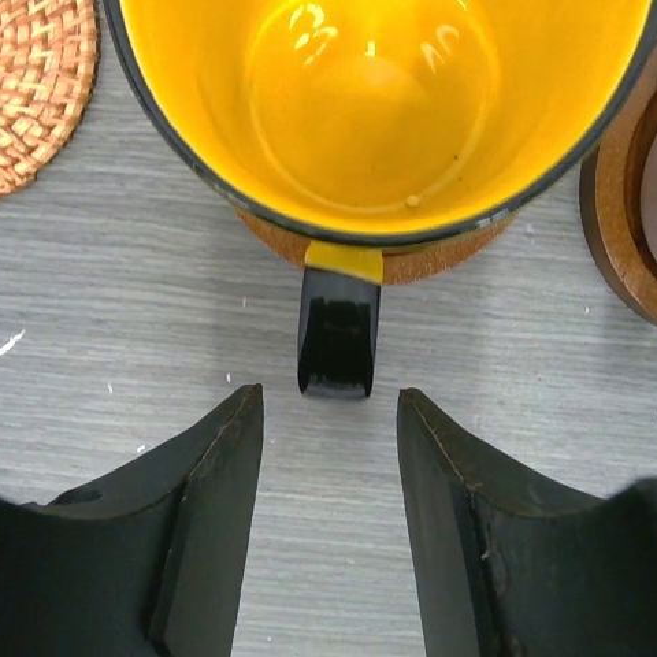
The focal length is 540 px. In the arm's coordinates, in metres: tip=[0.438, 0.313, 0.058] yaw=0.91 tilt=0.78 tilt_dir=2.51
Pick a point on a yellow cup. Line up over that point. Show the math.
Yellow cup: pixel (375, 129)
Where the gripper would land: (333, 374)
Error right in the image ~ 0.014 m
Error up in the image ~ 0.079 m
Image right, in the arm's axes = (cos(yaw), sin(yaw)) = (cos(0.91), sin(0.91)) = (0.614, 0.790)
Image up, in the arm's axes = (-sin(yaw), cos(yaw)) = (-0.790, 0.614)
Move = error right * image right + error up * image up = 0.014 * (0.614, 0.790) + 0.079 * (-0.790, 0.614) = (-0.054, 0.060) m
Target = tip + move = (0.438, 0.313) + (-0.054, 0.060) = (0.384, 0.373) m
Distance to move = sqrt((-0.054)**2 + 0.060**2) = 0.081 m
Lined up before moving (within 0.02 m)? 0.081 >= 0.02, so no
